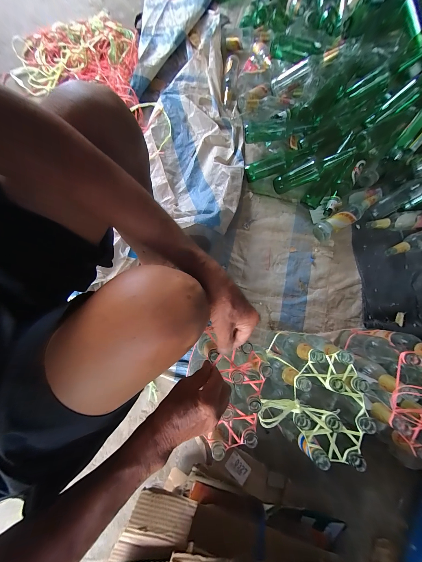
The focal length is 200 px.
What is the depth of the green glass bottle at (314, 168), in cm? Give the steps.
Edges: (277, 194), (354, 147)
True size ≈ 33.1 cm
Size in pixels = √((354 - 277)² + (194 - 147)²) = 90 px
Depth = focal length · true size / size in pixels = 200 · 33.1 / 90 = 73.6 cm
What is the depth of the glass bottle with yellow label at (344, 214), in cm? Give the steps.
Edges: (316, 239), (379, 188)
True size ≈ 31.1 cm
Size in pixels = √((379 - 316)² + (239 - 188)²) = 81 px
Depth = focal length · true size / size in pixels = 200 · 31.1 / 81 = 76.8 cm
